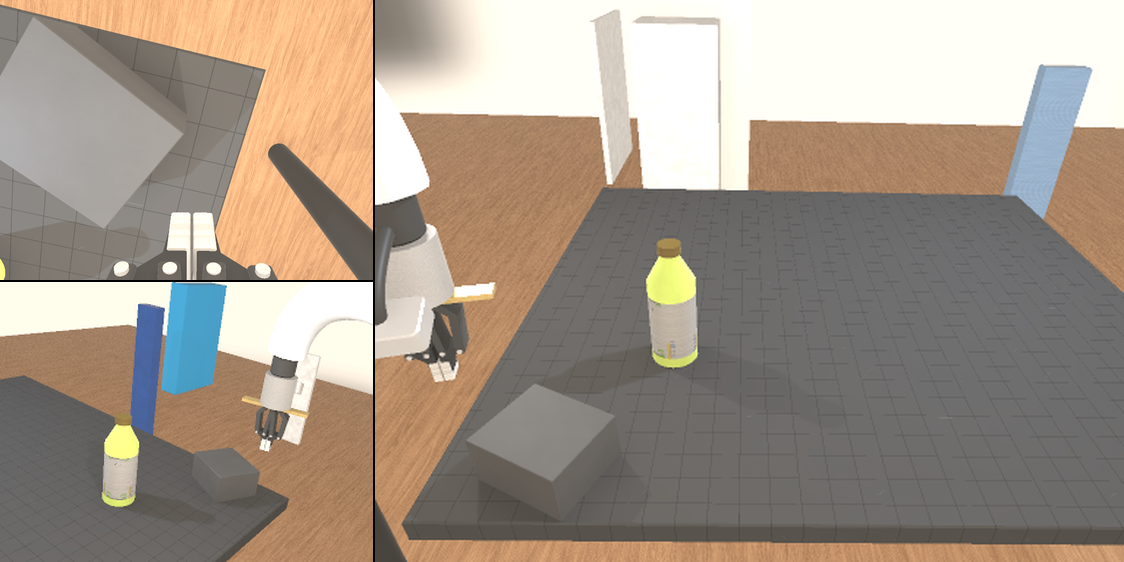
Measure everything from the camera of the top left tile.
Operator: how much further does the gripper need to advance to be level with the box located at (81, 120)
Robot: 0.068 m.
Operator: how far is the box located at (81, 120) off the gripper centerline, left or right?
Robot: 0.073 m to the left.
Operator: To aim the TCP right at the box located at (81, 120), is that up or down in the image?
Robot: Up.
